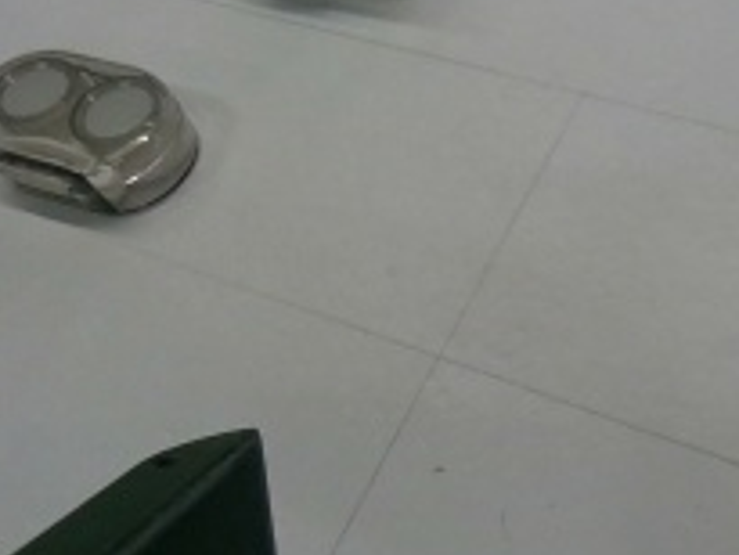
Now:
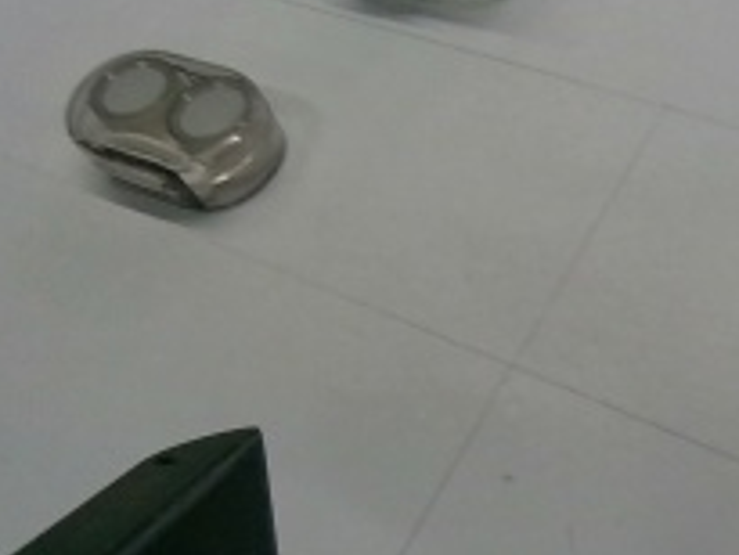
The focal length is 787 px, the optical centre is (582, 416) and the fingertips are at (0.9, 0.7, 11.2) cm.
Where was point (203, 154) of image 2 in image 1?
[111, 155]
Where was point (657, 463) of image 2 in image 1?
[589, 447]
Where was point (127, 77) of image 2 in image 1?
[27, 79]
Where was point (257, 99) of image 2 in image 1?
[166, 98]
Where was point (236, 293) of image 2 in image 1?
[152, 297]
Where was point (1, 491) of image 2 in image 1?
out of view
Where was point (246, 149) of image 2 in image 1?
[157, 149]
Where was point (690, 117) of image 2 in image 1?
[607, 103]
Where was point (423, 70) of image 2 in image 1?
[338, 64]
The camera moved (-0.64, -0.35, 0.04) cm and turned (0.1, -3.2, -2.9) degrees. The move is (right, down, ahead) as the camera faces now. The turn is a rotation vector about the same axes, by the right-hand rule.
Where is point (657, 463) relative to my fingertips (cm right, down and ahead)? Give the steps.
Match in image 1: (589, 447)
Lens distortion: small
With the camera's turn undone = (589, 447) rotated by (-0.1, 3.2, 2.9) degrees = (631, 450)
Parallax in x = 631 - 657 = -26 px
Pixels from centre = 631 - 582 = 49 px
Depth = (focal length * move right - pixels from centre * move ahead) / parallax = (787 * (-0.64) - 49 * 0.04) / (-26) = (-503.68 - 1.96) / (-26) = -505.64 / (-26) = 19.4 cm
Right of the camera = (x - centre x) * depth / focal length = (657 - 582) * 19.4 / 787 = 1.8 cm
Down from the camera = (y - centre y) * depth / focal length = (463 - 416) * 19.4 / 787 = 1.2 cm
From the fingertips = (right, down, depth) - fingertips = (1.8, 1.2, 19.4) - (0.9, 0.7, 11.2) = (0.9, 0.5, 8.2) cm
Would closing now pinch that exact spot? no
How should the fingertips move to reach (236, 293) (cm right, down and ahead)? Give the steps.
Match in image 1: (152, 297)
Lens distortion: small
With the camera's turn undone = (152, 297) rotated by (-0.1, 3.2, 2.9) degrees = (214, 282)
Parallax in x = 214 - 236 = -22 px
Pixels from centre = 214 - 582 = -368 px
Depth = (focal length * move right - pixels from centre * move ahead) / parallax = (787 * (-0.64) - (-368) * 0.04) / (-22) = (-503.68 - (-14.72)) / (-22) = -488.96 / (-22) = 22.2 cm
Right of the camera = (x - centre x) * depth / focal length = (236 - 582) * 22.2 / 787 = -9.8 cm
Down from the camera = (y - centre y) * depth / focal length = (293 - 416) * 22.2 / 787 = -3.5 cm
From the fingertips = (right, down, depth) - fingertips = (-9.8, -3.5, 22.2) - (0.9, 0.7, 11.2) = (-10.7, -4.2, 11.0) cm
Would closing now pinch that exact spot? no
